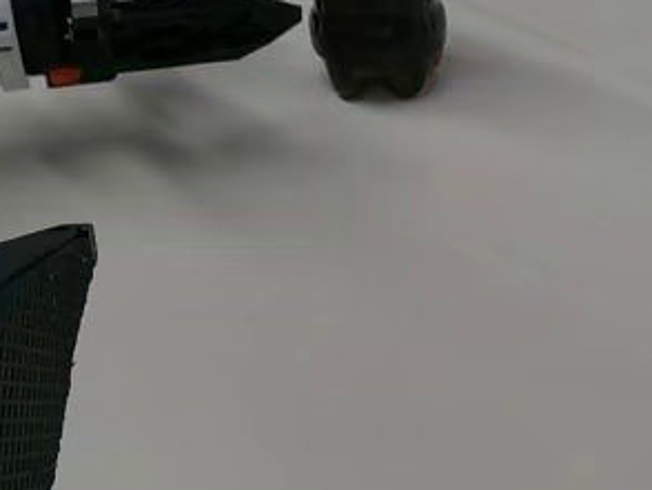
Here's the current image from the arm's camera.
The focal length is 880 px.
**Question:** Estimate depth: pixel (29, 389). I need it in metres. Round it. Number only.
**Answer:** 0.08

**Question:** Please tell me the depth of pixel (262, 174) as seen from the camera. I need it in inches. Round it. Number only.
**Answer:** 13

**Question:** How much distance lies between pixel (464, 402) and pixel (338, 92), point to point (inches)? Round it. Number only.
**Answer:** 7

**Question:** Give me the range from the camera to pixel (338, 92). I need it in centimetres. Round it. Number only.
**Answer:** 37

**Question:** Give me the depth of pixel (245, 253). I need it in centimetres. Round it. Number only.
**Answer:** 30

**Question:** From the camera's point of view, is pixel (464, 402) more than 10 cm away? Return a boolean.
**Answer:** True

